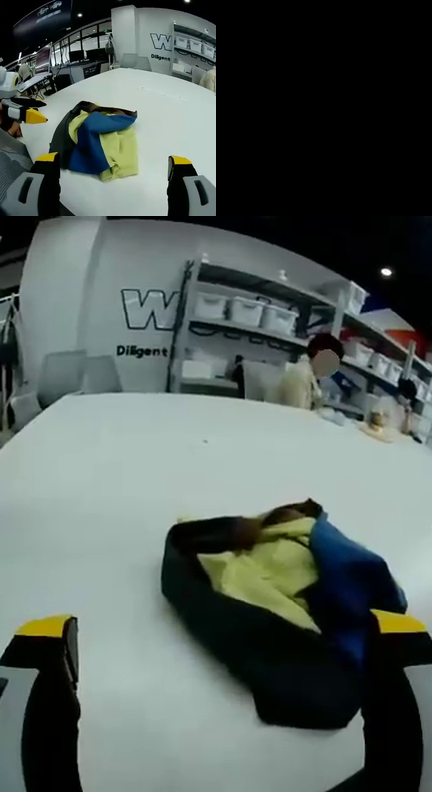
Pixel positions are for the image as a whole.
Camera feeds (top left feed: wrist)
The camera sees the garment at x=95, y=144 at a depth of 0.16 meters.
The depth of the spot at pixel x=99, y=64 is 2.29 meters.
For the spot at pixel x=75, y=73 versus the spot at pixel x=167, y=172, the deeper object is the spot at pixel x=75, y=73.
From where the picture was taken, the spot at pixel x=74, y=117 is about 0.29 meters away.
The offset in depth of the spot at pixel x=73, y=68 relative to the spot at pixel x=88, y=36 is -1.06 meters.
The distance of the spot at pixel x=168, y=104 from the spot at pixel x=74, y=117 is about 0.38 meters.
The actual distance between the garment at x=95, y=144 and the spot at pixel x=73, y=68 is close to 2.36 meters.
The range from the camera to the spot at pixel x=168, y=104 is 0.36 meters.
